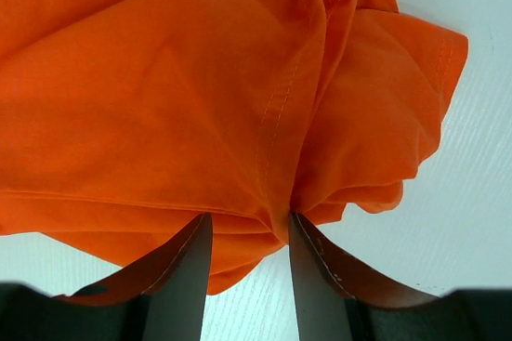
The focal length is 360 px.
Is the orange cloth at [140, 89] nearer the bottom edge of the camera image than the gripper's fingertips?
No
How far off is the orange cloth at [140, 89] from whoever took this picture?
18.9 centimeters
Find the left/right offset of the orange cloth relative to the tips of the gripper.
Left 5.7 centimeters
